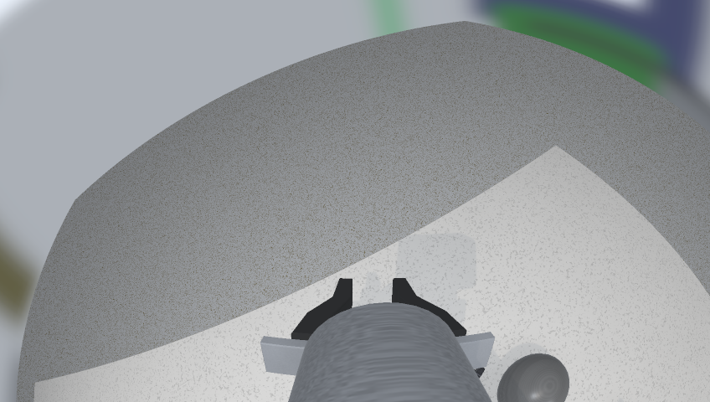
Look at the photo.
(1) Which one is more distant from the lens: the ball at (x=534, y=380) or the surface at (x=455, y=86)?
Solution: surface at (x=455, y=86)
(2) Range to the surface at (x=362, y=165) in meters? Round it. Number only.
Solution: 1.5
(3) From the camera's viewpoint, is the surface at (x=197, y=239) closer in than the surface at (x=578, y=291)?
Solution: No
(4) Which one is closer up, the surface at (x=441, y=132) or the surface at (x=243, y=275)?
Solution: surface at (x=243, y=275)
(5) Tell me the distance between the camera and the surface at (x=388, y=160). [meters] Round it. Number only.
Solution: 1.5
